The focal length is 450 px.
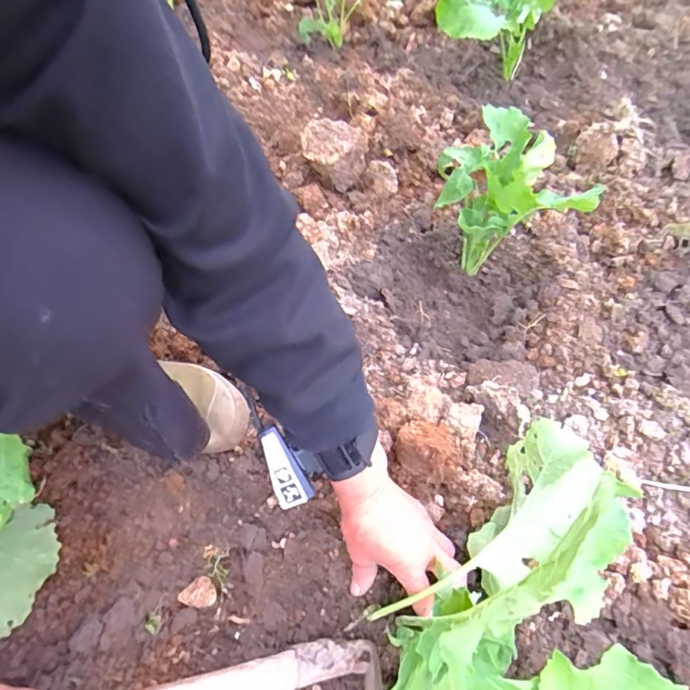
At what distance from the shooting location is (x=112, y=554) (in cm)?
47.1

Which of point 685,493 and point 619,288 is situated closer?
point 685,493

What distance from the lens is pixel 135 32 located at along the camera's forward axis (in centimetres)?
16.4

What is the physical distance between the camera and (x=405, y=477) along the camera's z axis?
1.432 feet

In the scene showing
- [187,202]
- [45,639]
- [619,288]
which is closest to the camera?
[187,202]

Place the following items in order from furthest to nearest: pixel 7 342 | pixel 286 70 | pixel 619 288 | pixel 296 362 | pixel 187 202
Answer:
pixel 286 70 > pixel 619 288 > pixel 296 362 > pixel 187 202 > pixel 7 342

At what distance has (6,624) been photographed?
420 millimetres

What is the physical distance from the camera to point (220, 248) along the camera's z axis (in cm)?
24.4

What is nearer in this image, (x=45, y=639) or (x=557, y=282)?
(x=45, y=639)

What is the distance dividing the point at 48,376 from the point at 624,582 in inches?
17.60

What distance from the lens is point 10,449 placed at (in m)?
0.338

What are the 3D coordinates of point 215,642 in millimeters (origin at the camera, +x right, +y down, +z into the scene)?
(-119, 274, 423)

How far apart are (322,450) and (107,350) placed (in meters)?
0.184

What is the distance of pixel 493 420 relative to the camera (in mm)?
466

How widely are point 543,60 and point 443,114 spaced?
26.4 cm

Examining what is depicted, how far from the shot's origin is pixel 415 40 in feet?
3.118

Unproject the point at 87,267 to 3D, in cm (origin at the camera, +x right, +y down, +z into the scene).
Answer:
(-10.1, -3.1, 18.3)

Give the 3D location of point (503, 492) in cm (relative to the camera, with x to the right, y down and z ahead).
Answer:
(15.8, 14.6, 44.0)

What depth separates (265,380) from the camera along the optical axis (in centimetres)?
31.3

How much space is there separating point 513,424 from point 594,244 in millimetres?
323

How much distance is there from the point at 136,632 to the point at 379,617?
226 mm

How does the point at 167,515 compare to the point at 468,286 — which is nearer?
the point at 167,515

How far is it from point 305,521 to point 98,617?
197 millimetres
